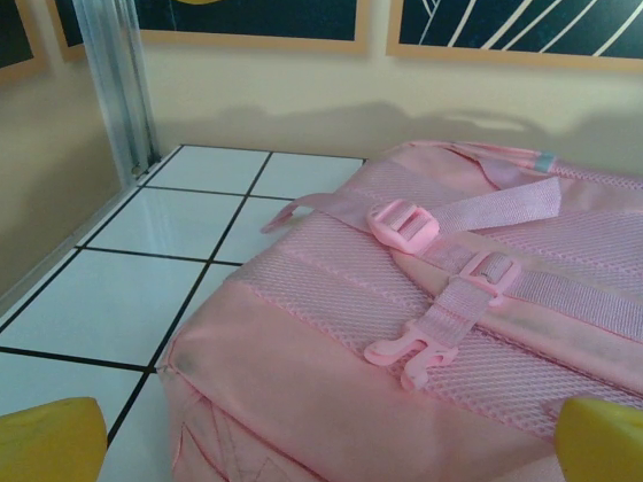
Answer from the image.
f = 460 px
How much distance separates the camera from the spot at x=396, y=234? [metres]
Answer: 0.251
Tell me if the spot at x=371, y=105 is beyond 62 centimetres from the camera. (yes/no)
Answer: No.
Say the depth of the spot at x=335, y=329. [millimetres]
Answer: 206
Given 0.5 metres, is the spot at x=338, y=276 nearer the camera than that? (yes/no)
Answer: Yes.
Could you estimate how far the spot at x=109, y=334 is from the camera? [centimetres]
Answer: 26.5
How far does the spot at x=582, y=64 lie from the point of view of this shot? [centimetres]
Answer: 41.3
